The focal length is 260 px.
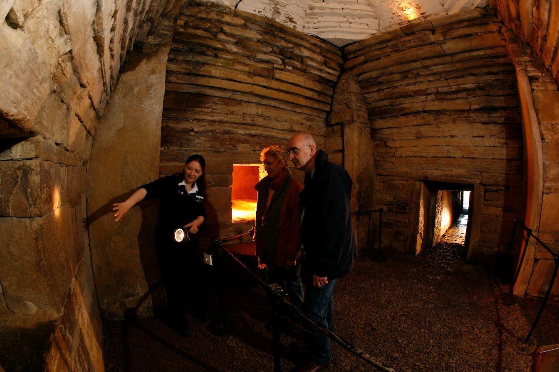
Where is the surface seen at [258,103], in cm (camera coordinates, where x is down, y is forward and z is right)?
(-145, 462, -36)

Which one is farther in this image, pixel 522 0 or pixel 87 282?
pixel 522 0

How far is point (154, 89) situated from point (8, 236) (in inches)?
96.2

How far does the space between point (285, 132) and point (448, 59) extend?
3.04m

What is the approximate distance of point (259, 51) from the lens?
4.16 m

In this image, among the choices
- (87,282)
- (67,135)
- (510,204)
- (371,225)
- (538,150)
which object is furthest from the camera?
(371,225)

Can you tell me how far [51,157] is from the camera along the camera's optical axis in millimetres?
1507

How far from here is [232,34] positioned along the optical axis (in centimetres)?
381

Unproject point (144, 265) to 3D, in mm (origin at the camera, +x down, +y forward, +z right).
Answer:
(979, 3260, -1673)

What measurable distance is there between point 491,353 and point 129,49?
520 cm

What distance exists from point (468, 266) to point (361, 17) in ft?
16.2

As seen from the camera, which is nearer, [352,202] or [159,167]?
[159,167]

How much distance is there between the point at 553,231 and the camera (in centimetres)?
365

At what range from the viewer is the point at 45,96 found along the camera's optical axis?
1.18 meters

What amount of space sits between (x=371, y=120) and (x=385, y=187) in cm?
156

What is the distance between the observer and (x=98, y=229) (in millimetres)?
3033

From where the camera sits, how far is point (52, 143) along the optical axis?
4.91 ft

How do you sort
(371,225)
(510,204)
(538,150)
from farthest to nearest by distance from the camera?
1. (371,225)
2. (510,204)
3. (538,150)

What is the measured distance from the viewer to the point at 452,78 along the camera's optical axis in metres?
4.72

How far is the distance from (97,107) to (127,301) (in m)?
2.26

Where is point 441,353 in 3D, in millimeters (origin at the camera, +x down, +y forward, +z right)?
(1752, 2760, 1695)

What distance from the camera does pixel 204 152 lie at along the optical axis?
4.15m

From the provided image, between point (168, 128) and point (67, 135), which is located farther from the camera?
point (168, 128)
